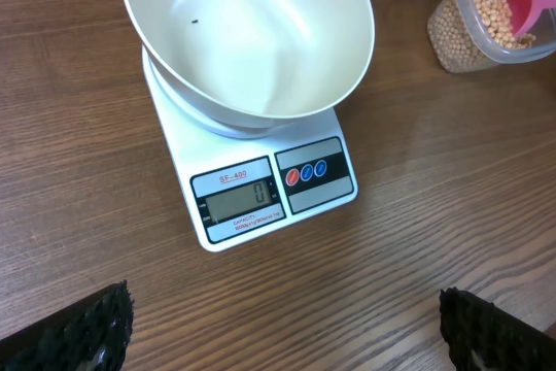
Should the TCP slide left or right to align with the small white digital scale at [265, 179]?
left
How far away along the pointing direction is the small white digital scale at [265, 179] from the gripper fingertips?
18.2 centimeters
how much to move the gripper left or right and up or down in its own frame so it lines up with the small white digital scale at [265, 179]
left by 2.4 centimeters, then down by 4.6 centimeters
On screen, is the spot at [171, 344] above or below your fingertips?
below
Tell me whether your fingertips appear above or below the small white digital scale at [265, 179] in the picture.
below
